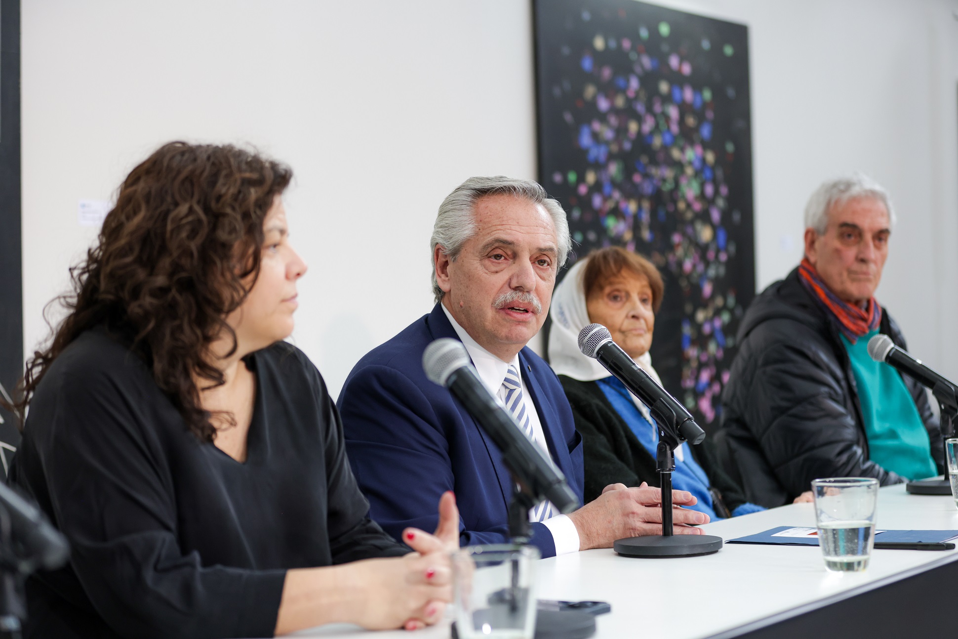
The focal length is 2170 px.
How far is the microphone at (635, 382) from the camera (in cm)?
228.7
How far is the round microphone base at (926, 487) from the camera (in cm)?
272.8
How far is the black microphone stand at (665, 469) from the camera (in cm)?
228.7
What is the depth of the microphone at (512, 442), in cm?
198.5
